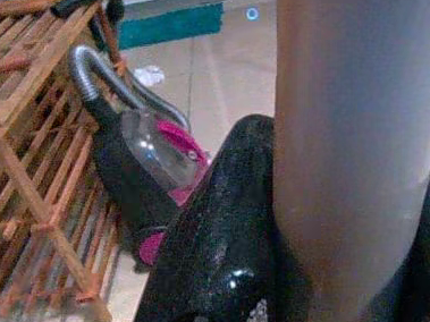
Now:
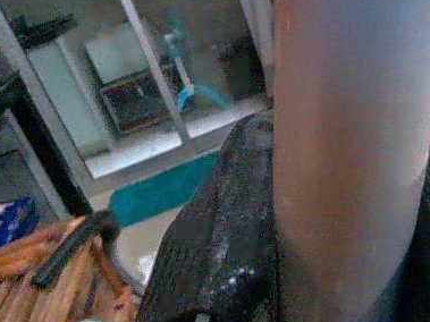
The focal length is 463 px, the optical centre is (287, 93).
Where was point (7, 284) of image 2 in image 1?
[30, 16]
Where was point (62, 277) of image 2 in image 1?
[75, 13]
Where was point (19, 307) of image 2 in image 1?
[40, 26]
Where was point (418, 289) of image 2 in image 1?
on the gripper
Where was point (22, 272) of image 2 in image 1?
[42, 10]
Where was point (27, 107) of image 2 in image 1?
out of view
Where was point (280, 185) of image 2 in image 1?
on the gripper
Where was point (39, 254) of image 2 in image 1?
[56, 0]
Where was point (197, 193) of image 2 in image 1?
on the gripper
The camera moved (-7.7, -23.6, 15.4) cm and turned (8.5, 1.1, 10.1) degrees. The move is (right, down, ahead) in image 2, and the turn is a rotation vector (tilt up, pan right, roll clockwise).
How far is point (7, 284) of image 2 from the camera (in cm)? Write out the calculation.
Same point in image 1: (30, 16)
Lens distortion: small
Without the rotation = (30, 16) rotated by (-8.5, -1.1, -10.1) degrees = (16, 132)
Disparity in y = 132 - 284 = -152 px
Pixels from centre = 132 - 93 = 39 px
Depth = (focal length * move down - pixels from centre * move ahead) / disparity = (463 * (-23.6) - 39 * 15.4) / (-152) = (-10926.8 - 600.6) / (-152) = -11527.4 / (-152) = 75.8 cm
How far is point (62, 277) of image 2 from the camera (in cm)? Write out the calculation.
Same point in image 1: (75, 13)
Lens distortion: small
Without the rotation = (75, 13) rotated by (-8.5, -1.1, -10.1) degrees = (61, 121)
Disparity in y = 121 - 277 = -156 px
Pixels from centre = 121 - 93 = 28 px
Depth = (focal length * move down - pixels from centre * move ahead) / disparity = (463 * (-23.6) - 28 * 15.4) / (-156) = (-10926.8 - 431.2) / (-156) = -11358 / (-156) = 72.8 cm
